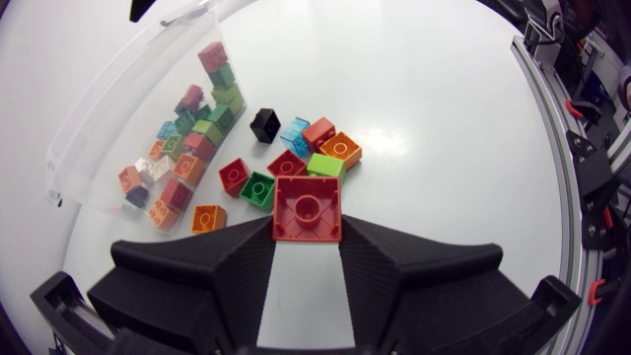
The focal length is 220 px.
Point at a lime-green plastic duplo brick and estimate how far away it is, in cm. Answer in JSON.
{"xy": [325, 166], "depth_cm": 20.7}
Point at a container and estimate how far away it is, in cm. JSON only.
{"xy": [170, 75], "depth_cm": 18.5}
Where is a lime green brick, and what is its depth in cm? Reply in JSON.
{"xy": [174, 144], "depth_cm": 21.9}
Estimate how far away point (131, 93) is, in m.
0.146
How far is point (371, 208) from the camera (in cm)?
20.7
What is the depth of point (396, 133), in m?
0.244
